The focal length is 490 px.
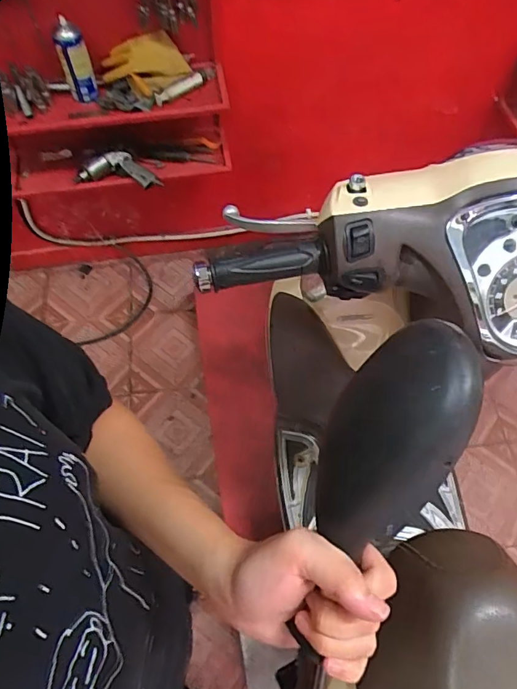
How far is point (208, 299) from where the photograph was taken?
5.355ft

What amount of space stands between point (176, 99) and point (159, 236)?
616mm

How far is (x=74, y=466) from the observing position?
1.036 ft

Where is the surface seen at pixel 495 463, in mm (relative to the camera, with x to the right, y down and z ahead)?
(706, 353, 1457)

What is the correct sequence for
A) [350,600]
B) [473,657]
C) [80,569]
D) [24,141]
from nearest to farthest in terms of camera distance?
1. [350,600]
2. [80,569]
3. [473,657]
4. [24,141]

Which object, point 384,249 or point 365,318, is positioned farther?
point 365,318

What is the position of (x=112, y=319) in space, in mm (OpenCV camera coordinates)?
(-504, -85, 1695)

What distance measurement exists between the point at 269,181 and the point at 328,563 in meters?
1.562

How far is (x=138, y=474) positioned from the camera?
400 millimetres

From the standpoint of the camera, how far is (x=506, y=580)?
0.602 m

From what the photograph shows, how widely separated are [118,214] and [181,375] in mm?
577

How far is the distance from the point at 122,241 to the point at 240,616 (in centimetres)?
154.8

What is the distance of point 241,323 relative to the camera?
1.552 meters

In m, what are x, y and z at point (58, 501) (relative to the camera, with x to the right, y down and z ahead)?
(-0.118, 0.093, 0.290)

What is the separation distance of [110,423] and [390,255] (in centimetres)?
30.3

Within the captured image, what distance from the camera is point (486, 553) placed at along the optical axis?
0.625 meters

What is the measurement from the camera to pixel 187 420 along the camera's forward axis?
154.8 cm

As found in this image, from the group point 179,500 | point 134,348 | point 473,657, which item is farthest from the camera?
point 134,348

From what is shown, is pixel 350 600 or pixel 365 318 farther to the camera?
pixel 365 318

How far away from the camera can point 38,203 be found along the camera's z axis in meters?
1.585

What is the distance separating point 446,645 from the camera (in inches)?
22.38

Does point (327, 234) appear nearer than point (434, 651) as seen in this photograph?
Yes

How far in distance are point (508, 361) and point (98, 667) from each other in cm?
44.9
